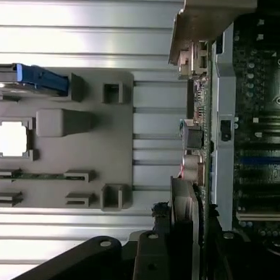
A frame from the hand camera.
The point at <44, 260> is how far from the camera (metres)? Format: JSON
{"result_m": 0.467}
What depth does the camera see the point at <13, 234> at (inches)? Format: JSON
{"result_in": 18.5}
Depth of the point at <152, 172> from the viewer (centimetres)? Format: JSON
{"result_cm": 43.9}
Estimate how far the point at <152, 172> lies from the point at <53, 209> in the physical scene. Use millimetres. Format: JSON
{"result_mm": 164}
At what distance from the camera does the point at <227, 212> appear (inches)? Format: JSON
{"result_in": 10.4}
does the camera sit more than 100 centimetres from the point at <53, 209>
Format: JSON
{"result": false}
